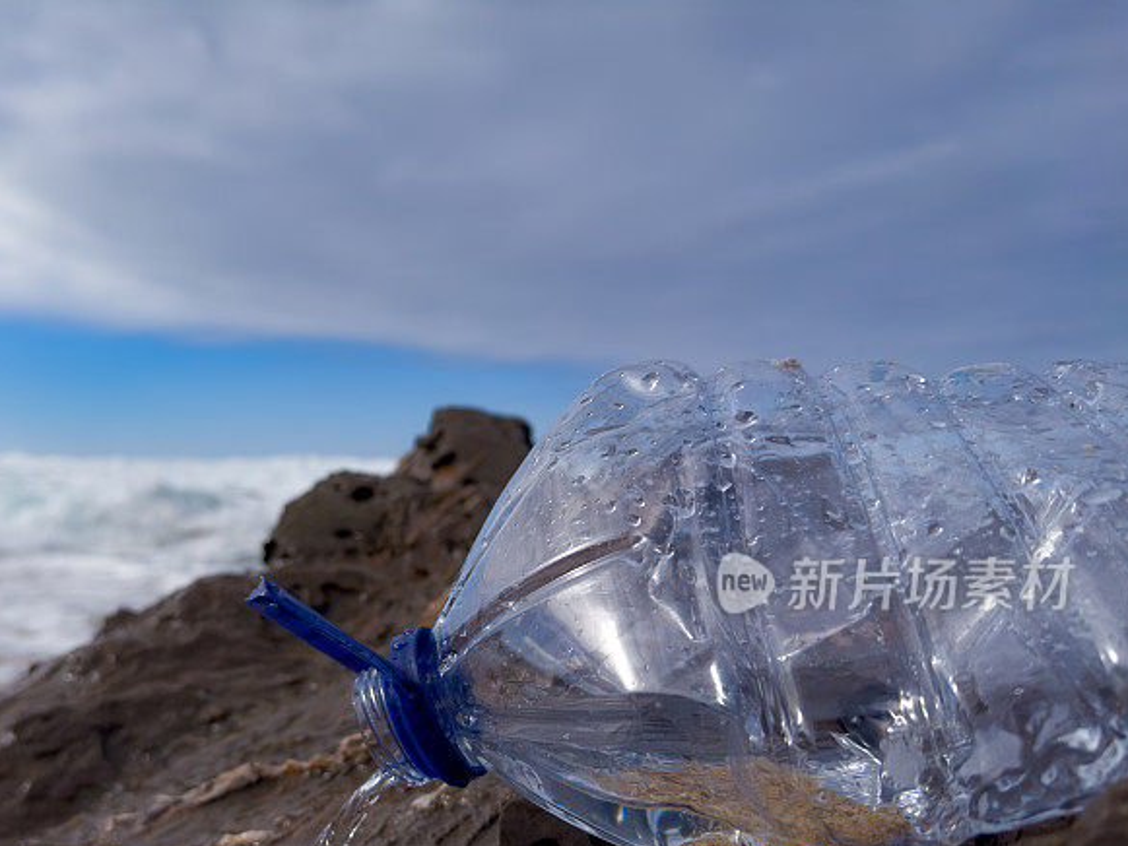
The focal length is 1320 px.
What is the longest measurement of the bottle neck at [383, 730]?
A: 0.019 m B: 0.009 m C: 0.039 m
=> C
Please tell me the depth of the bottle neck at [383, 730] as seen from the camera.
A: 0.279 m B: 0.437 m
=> B
